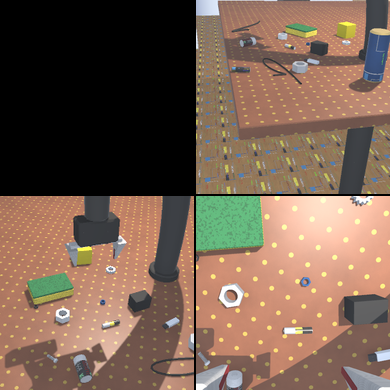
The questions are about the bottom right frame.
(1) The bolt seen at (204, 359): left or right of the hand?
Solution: Left
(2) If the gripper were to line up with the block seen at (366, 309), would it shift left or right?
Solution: Right
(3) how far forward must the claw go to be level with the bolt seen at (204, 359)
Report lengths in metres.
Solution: 0.16 metres
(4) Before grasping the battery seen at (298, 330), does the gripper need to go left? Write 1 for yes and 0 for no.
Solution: 0
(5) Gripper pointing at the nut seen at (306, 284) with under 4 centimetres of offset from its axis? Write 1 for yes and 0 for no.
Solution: 0
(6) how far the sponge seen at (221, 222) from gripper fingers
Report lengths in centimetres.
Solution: 20 centimetres
